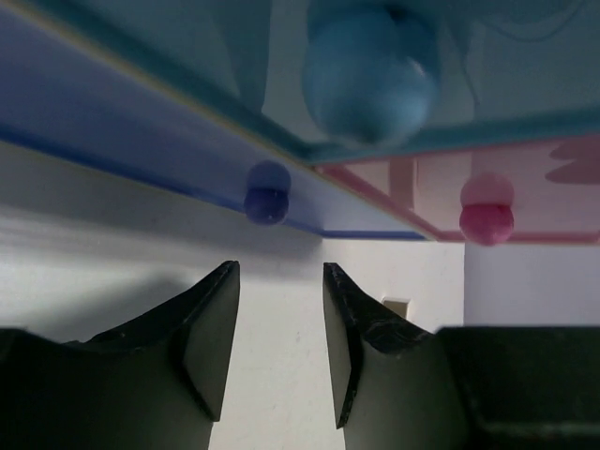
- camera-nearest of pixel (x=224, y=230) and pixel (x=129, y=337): pixel (x=129, y=337)
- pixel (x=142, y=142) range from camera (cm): 10.7
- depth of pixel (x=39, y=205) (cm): 12.3
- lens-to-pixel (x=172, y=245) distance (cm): 16.6
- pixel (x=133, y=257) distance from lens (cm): 15.0
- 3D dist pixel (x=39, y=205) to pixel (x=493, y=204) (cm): 16.0
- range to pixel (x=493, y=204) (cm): 13.5
